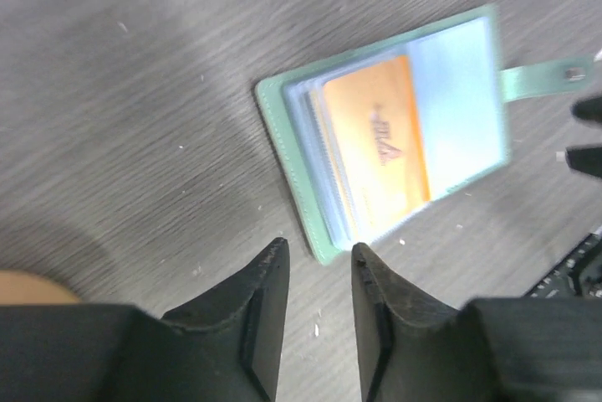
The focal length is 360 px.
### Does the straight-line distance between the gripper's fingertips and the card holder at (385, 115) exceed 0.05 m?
yes

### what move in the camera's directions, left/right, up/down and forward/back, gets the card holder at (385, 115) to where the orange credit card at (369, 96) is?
0.009 m left, then 0.007 m up, then 0.007 m back

